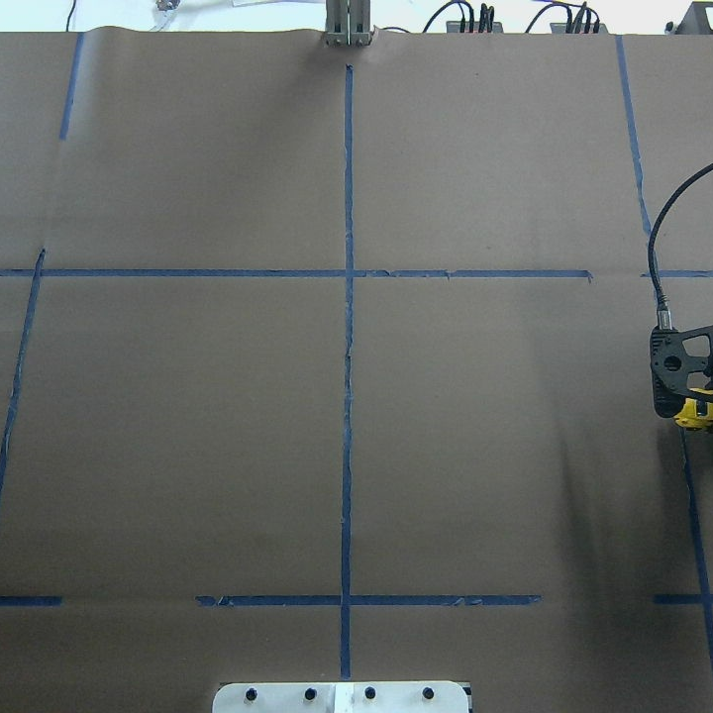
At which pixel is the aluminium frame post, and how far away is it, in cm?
(349, 22), 99.1 cm
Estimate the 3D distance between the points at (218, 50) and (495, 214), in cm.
48.2
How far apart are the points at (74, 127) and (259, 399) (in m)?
0.489
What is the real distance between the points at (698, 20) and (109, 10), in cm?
97.7
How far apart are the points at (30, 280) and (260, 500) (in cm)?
41.9
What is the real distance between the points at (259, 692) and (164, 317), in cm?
45.1
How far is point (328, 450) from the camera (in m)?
0.815
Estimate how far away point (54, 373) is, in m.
0.847
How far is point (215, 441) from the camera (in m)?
0.820
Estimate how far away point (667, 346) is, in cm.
64.2
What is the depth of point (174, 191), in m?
0.938
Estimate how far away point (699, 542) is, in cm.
78.5
